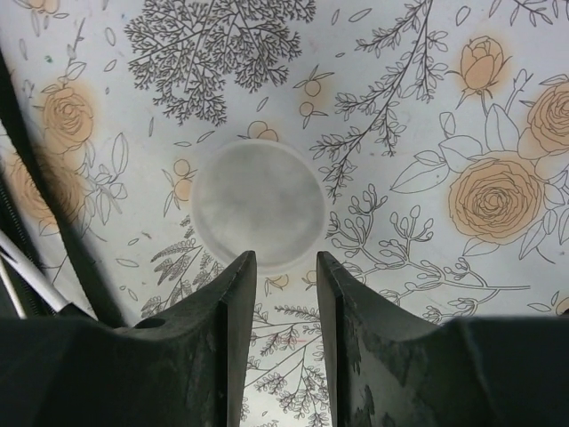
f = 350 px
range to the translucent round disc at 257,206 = 16.8 cm
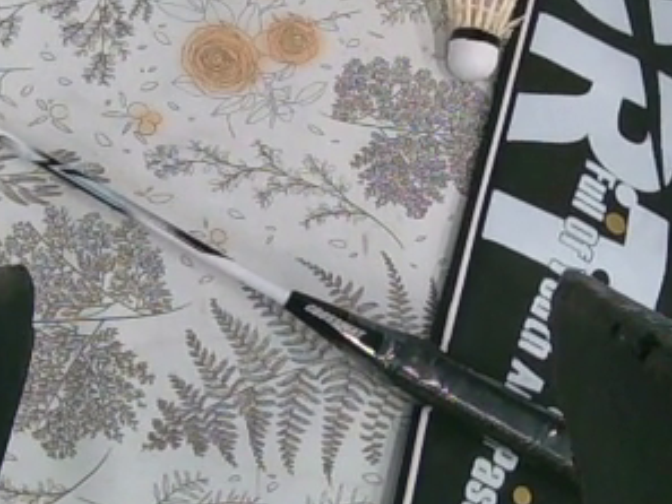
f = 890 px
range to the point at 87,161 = 40.1 cm
